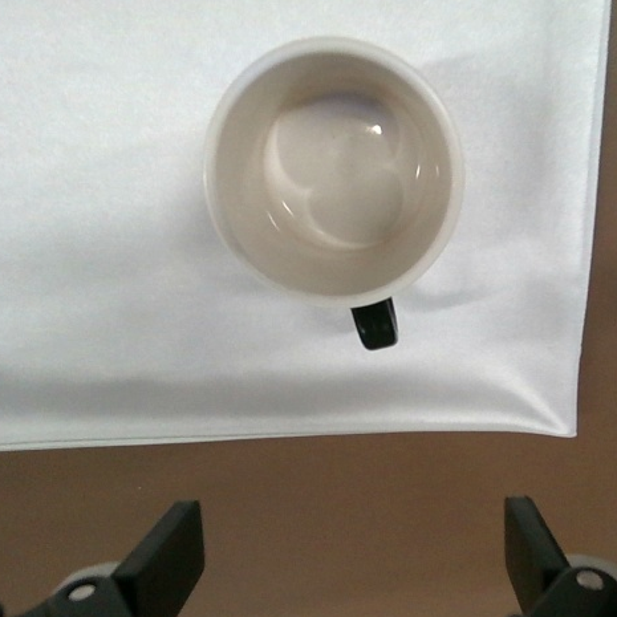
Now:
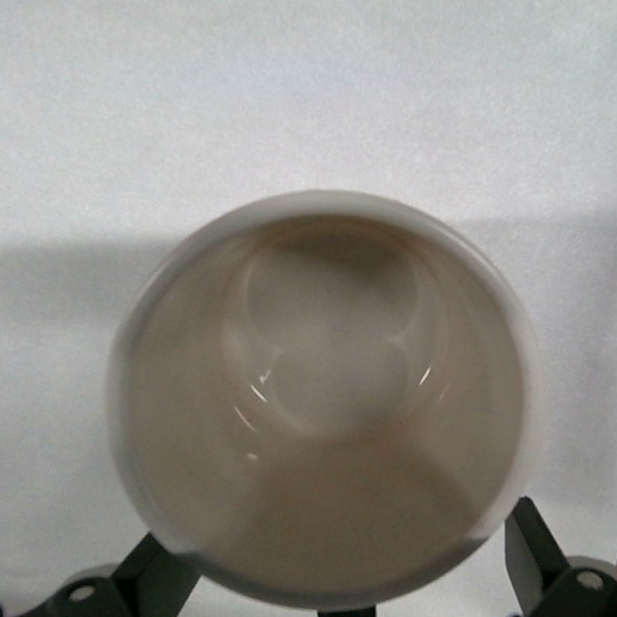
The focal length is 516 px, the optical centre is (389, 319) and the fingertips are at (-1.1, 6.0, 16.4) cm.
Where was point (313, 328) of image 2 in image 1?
[329, 167]
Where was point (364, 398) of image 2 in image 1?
[375, 213]
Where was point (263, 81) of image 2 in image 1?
out of view
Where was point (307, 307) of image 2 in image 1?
[321, 152]
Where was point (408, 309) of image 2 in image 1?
[394, 140]
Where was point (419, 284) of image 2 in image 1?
[398, 119]
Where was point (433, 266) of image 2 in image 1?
[404, 103]
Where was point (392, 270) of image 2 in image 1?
[377, 112]
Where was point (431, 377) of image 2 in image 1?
[418, 190]
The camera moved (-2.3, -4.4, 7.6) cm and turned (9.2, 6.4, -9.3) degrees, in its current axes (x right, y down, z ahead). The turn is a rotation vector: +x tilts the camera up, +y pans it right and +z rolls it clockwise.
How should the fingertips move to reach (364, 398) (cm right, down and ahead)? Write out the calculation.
Same point in image 1: (375, 213)
Lens distortion: small
Corrected for the turn = (375, 213) rotated by (-9.2, -6.4, 9.3) degrees = (328, 291)
Parallax in y = 291 − 398 = -107 px
Pixels from centre = 291 − 319 = -28 px
Depth = (focal length × move down − pixels from centre × move ahead) / parallax = (516 × (-4.4) − (-28) × 7.6) / (-107) = (-2270.4 − (-212.8)) / (-107) = -2057.6 / (-107) = 19.2 cm
Right of the camera = (x − centre x) × depth / focal length = (364 − 389) × 19.2 / 516 = -0.9 cm
Down from the camera = (y − centre y) × depth / focal length = (398 − 319) × 19.2 / 516 = 2.9 cm
Offset = (right, down, depth) − fingertips = (-0.9, 2.9, 19.2) − (-1.1, 6.0, 16.4) = (0.2, -3.1, 2.8) cm
Between the fingers? no
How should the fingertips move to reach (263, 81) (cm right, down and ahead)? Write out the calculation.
Same point in image 1: out of view, so can't triangulate
Estimated depth ≈ 17.2 cm
Right of the camera = (x − centre x) × depth / focal length = (263 − 389) × 17.2 / 516 = -4.2 cm
Down from the camera = (y − centre y) × depth / focal length = (81 − 319) × 17.2 / 516 = -7.9 cm
Offset = (right, down, depth) − fingertips = (-4.2, -7.9, 17.2) − (-1.1, 6.0, 16.4) = (-3.1, -13.9, 0.8) cm
Between the fingers? no
